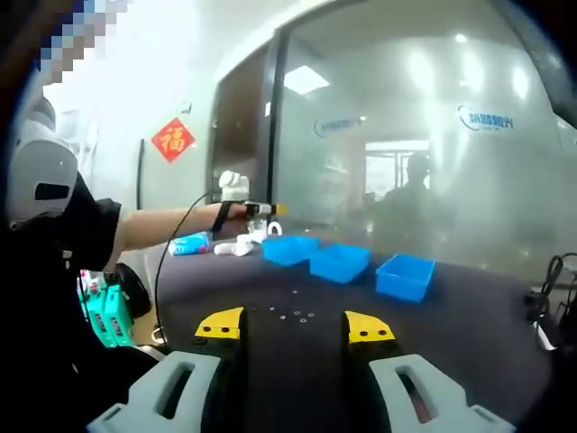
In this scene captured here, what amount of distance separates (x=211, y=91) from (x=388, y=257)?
2.156 meters

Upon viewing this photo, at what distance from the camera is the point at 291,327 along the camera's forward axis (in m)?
0.263

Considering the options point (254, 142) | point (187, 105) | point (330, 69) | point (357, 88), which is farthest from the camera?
point (187, 105)

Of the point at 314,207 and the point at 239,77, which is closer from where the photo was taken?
the point at 314,207

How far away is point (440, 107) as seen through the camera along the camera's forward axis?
0.432 metres

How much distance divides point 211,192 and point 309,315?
1749 mm

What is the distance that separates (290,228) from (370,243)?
1.458 feet

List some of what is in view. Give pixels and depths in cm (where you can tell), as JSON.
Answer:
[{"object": "red paper square", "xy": [173, 138], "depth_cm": 138.9}, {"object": "dark table", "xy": [470, 316]}]

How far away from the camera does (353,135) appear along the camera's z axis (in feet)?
2.302

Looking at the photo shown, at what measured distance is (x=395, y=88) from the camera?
0.526 m

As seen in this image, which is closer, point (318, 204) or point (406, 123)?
point (406, 123)

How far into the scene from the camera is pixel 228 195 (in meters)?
0.434

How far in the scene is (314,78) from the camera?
785 millimetres

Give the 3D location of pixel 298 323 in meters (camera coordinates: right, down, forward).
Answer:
(0.001, 0.161, 0.275)

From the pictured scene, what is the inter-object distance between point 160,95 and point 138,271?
1.693m

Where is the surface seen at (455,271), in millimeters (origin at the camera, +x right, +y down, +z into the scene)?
(480, 149, 423)

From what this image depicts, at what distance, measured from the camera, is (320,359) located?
0.639 feet

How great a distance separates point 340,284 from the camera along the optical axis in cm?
41.8
